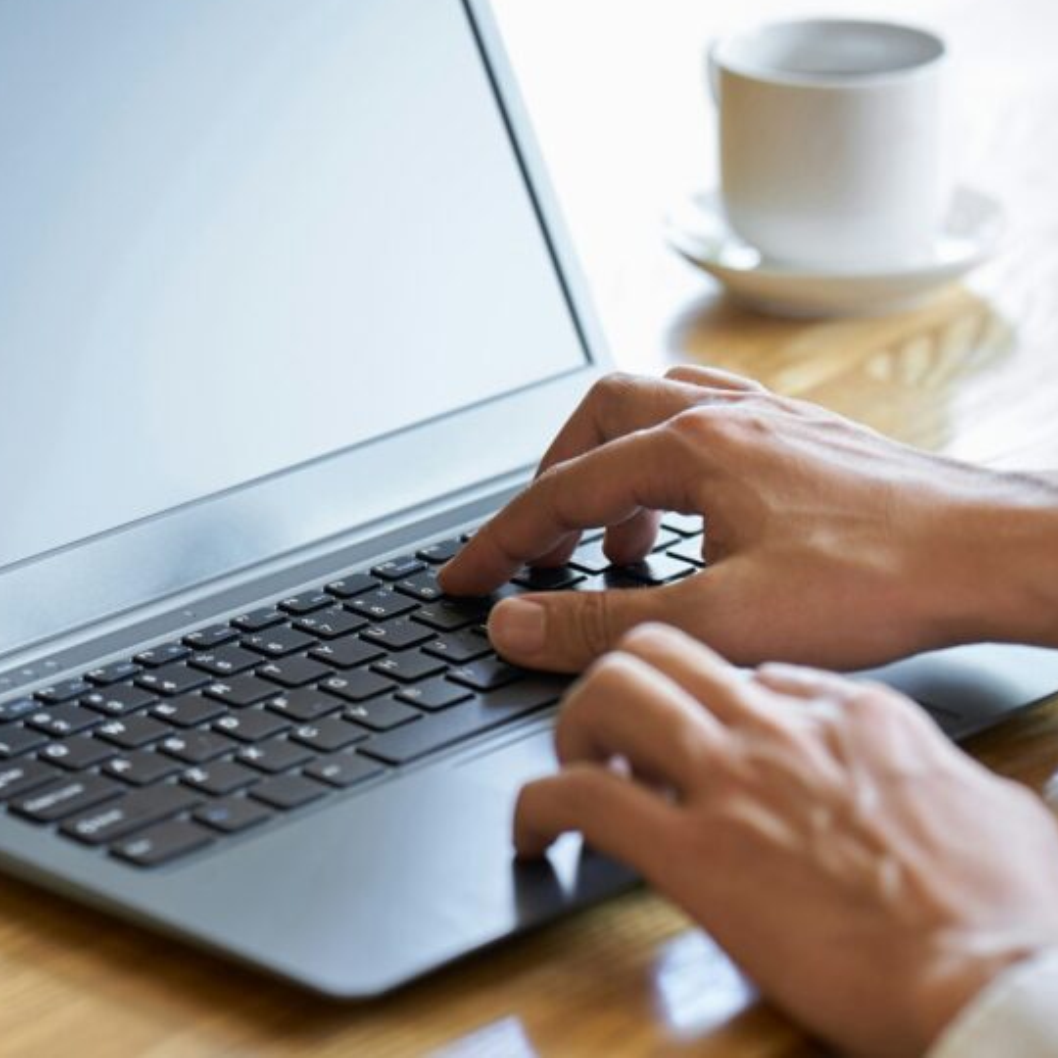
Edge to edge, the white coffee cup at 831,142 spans 8.1 centimeters.
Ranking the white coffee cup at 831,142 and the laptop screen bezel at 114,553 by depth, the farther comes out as the white coffee cup.
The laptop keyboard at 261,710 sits 104.8 centimeters from the camera.
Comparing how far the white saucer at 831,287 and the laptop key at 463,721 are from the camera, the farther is the white saucer.
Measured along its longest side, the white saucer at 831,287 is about 10.6 centimeters.
